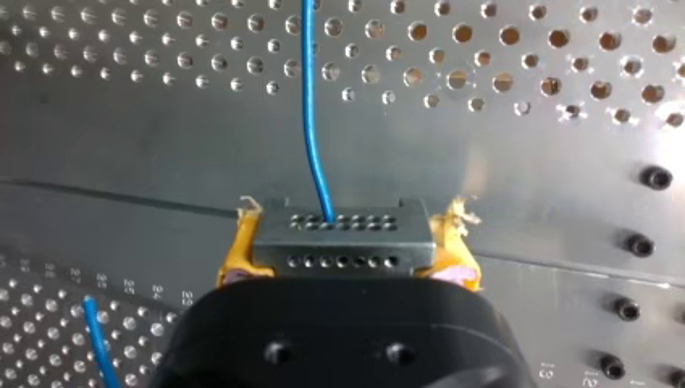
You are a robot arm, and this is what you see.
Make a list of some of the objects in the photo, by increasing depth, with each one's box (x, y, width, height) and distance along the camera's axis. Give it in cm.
- black bolt: [641, 167, 31, 24], 20.6 cm
- black bolt: [627, 233, 29, 24], 21.4 cm
- black bolt: [616, 297, 24, 25], 22.1 cm
- black bolt: [601, 356, 24, 24], 22.8 cm

